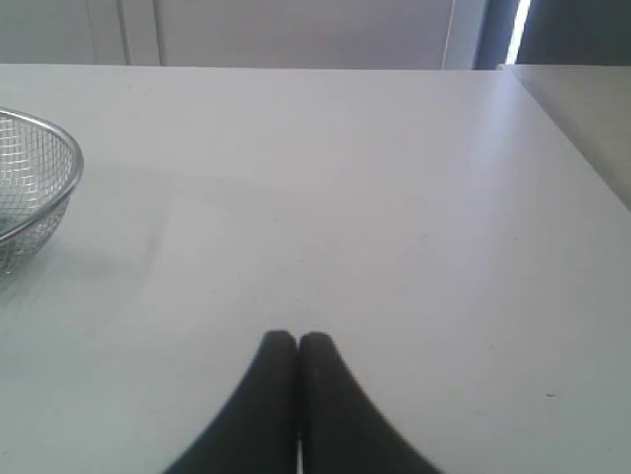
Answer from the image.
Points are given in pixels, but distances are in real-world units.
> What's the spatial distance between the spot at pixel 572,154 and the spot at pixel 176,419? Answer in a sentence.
The spot at pixel 572,154 and the spot at pixel 176,419 are 43.5 cm apart.
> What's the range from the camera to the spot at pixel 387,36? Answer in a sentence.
The spot at pixel 387,36 has a depth from the camera of 101.4 cm.
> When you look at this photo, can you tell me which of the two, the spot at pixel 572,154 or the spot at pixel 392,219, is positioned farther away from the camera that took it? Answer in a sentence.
Given the spot at pixel 572,154 and the spot at pixel 392,219, the farther one from the lens is the spot at pixel 572,154.
